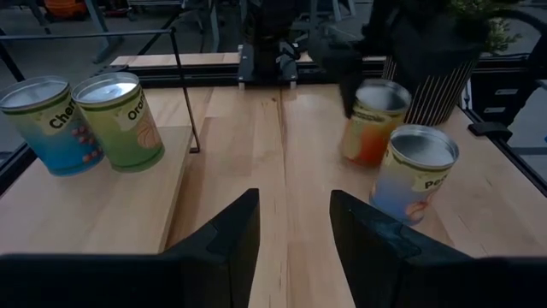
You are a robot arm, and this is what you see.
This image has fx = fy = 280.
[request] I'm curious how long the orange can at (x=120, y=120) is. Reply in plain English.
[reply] Best guess, 10.6 cm.
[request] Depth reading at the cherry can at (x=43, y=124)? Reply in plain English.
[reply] 28.3 cm or so.
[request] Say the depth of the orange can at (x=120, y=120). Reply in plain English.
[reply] Maybe 28.6 cm.
